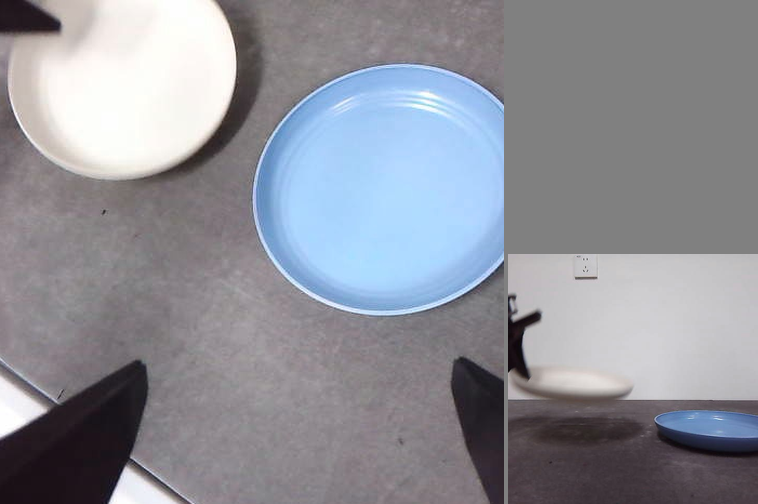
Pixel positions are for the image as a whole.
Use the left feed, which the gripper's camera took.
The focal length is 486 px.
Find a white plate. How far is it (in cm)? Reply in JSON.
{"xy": [123, 88], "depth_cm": 47.0}
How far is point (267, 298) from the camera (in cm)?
37.4
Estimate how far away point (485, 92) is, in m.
0.355
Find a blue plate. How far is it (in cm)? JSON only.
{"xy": [394, 183], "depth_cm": 37.3}
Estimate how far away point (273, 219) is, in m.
0.380
